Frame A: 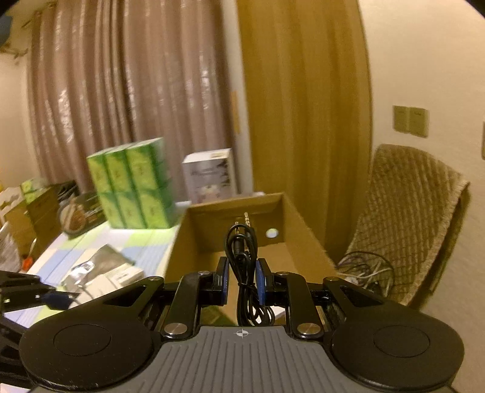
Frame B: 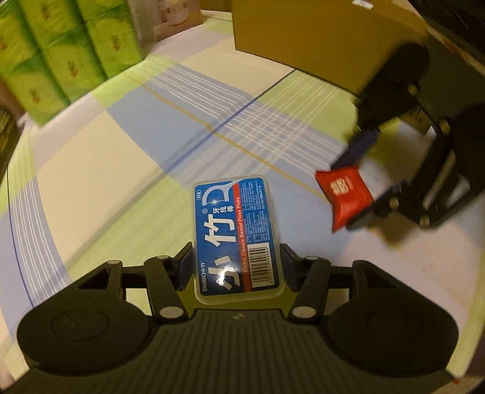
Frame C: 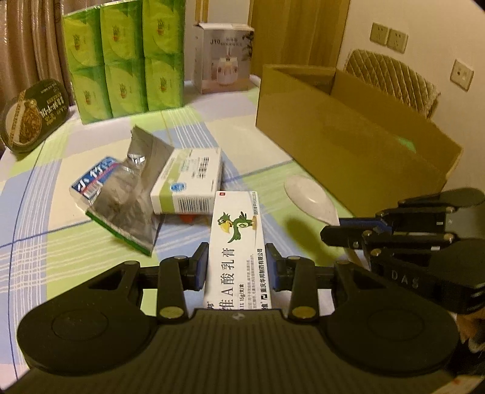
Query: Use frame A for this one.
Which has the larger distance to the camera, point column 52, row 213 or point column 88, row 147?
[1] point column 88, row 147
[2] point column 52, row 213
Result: 1
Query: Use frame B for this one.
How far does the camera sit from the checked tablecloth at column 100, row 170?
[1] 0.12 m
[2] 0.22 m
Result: 2
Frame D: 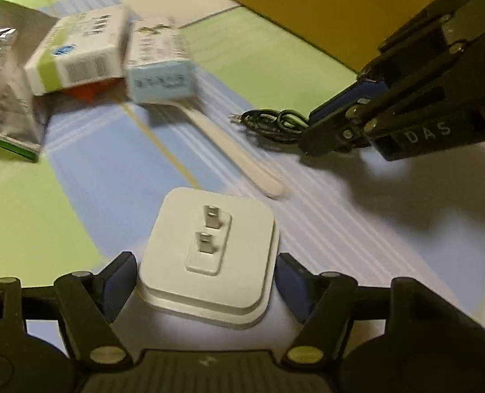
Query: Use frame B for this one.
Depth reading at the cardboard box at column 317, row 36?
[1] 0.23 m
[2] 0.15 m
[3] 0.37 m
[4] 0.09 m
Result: 1
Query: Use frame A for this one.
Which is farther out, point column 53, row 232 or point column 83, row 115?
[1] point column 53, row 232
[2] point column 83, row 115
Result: 2
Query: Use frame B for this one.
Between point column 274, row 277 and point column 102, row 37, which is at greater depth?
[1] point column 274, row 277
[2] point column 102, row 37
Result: 2
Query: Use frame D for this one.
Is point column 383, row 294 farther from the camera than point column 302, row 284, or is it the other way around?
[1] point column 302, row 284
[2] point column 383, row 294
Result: 1
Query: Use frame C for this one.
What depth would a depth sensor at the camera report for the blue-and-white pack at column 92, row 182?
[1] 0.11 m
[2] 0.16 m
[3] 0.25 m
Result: 3
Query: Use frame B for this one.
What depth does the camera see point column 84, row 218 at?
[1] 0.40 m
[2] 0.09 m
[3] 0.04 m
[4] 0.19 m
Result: 4
